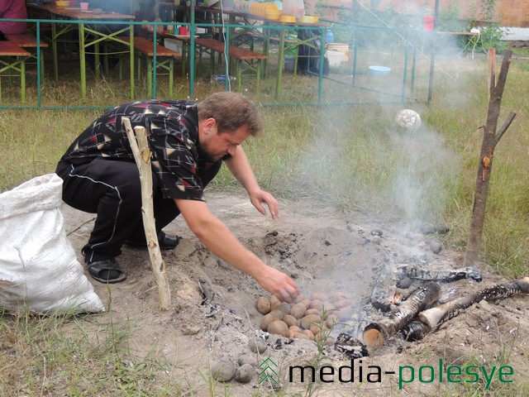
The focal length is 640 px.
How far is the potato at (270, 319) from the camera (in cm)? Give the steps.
Edges: (260, 328), (282, 311)
True size: about 15.7 cm
Size in pixels = sqrt((282 - 260)^2 + (328 - 311)^2) = 28 px
Depth = focal length * true size / size in pixels = 640 * 15.7 / 28 = 358.9 cm
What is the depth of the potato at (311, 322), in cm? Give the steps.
Edges: (300, 325), (319, 316)
True size: about 12.3 cm
Size in pixels = sqrt((319 - 300)^2 + (325 - 316)^2) = 21 px
Depth = focal length * true size / size in pixels = 640 * 12.3 / 21 = 374.9 cm
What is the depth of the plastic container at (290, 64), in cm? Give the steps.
Edges: (290, 56), (290, 73)
True size: about 32.8 cm
Size in pixels = 73 - 56 = 17 px
Depth = focal length * true size / size in pixels = 640 * 32.8 / 17 = 1234.8 cm
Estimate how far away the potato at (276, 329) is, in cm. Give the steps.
Edges: (267, 328), (288, 328)
True size: about 11.9 cm
Size in pixels = 288 - 267 = 21 px
Depth = focal length * true size / size in pixels = 640 * 11.9 / 21 = 362.7 cm
